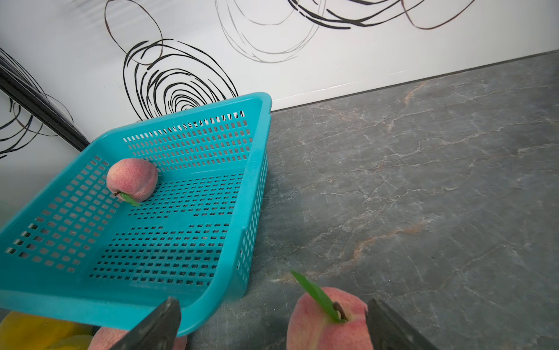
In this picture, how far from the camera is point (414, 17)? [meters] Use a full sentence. Point (414, 17) is at a depth of 0.335 m.
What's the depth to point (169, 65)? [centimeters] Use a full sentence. The distance between the lens and point (169, 65) is 45.9 cm.
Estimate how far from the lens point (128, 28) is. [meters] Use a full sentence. The camera sees point (128, 28) at a depth of 0.419 m.
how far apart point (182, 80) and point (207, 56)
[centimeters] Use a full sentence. The segment joining point (182, 80) and point (207, 56) has a length of 9.3 cm.
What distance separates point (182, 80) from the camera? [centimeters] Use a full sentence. Point (182, 80) lies at roughly 47.9 cm from the camera.
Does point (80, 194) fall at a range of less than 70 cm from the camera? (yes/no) Yes.
